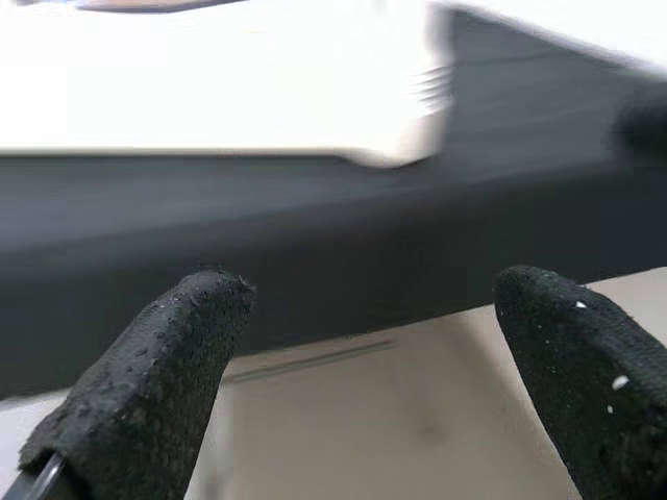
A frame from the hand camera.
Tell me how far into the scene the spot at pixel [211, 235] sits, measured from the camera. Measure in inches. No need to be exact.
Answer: 10in
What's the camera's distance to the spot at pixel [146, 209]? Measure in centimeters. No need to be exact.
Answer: 27cm
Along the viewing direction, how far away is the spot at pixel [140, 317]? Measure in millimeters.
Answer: 75mm
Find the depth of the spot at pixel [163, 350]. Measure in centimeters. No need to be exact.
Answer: 6cm
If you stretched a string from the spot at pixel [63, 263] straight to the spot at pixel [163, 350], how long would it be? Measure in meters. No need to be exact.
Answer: 0.22m
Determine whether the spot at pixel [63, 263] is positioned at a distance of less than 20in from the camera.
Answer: yes
